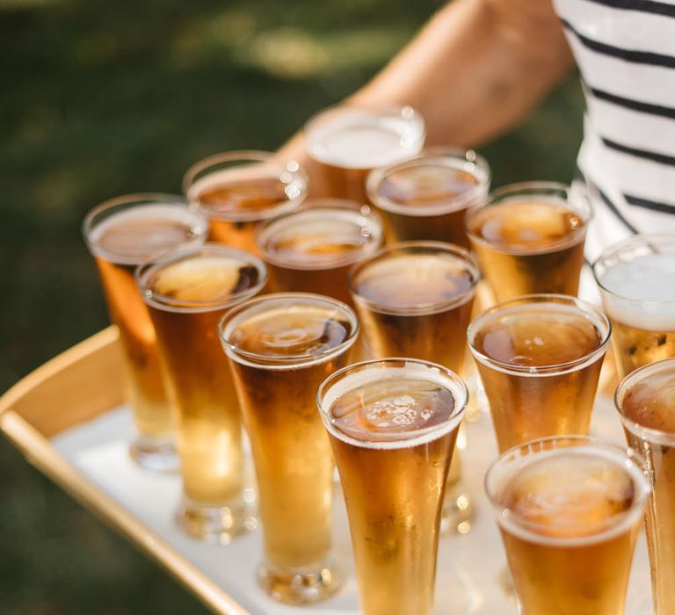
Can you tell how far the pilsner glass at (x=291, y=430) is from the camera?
In camera coordinates, the pilsner glass at (x=291, y=430) has a depth of 93.8 centimetres.
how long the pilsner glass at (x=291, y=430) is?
End to end, the pilsner glass at (x=291, y=430) spans about 16.3 centimetres.
